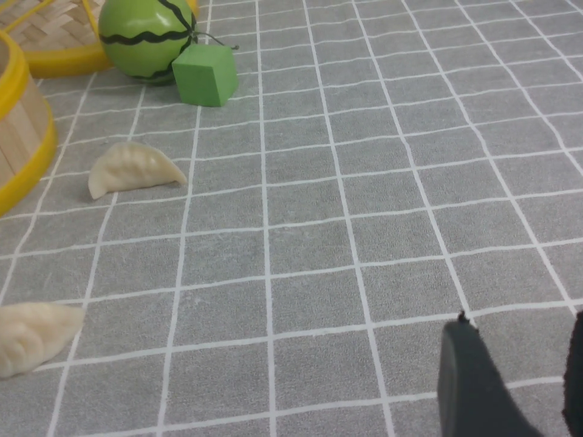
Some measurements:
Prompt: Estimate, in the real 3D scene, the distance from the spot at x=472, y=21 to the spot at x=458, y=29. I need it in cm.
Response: 2.0

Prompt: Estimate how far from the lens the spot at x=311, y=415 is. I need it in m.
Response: 0.233

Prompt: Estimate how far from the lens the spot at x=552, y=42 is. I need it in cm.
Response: 45.7

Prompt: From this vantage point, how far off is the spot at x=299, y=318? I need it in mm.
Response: 271

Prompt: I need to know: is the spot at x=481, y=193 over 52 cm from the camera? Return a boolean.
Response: False

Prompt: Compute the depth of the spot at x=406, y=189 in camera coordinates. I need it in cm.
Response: 33.5

